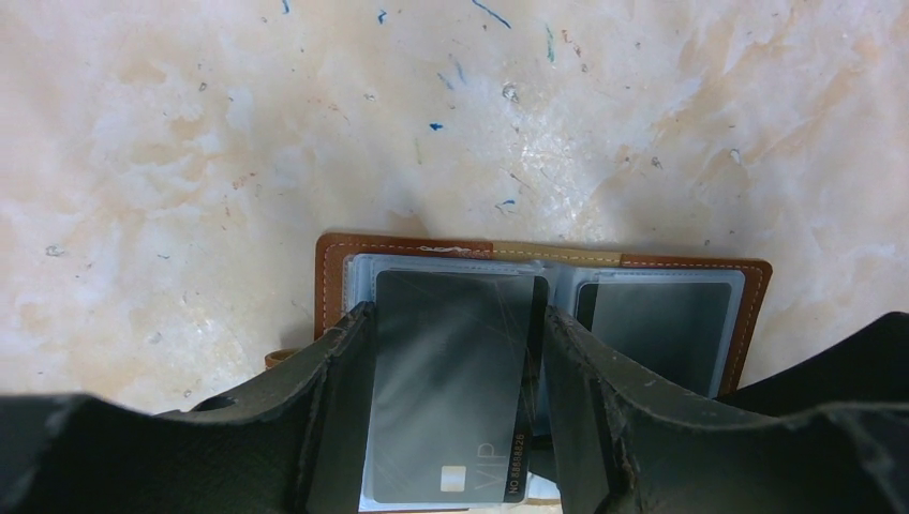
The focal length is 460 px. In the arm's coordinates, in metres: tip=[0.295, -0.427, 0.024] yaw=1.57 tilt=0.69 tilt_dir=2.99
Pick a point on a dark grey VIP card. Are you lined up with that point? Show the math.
Dark grey VIP card: pixel (456, 361)
Where the gripper would land if lowered straight down: (462, 317)
Gap right in the picture ≈ -0.002 m
Gap up in the picture ≈ -0.015 m
Picture right, in the arm's axes = (cos(yaw), sin(yaw)) = (cos(1.57), sin(1.57)) = (0.001, 1.000)
Picture up, in the arm's axes = (-sin(yaw), cos(yaw)) = (-1.000, 0.001)
Move = gap right × picture right + gap up × picture up = -0.002 × (0.001, 1.000) + (-0.015) × (-1.000, 0.001) = (0.015, -0.002) m
Goal = tip + move = (0.295, -0.427) + (0.015, -0.002) = (0.310, -0.429) m
Distance to move = √(0.015² + (-0.002)²) = 0.015 m
Lined up (within 0.02 m)? 0.015 < 0.02, so yes
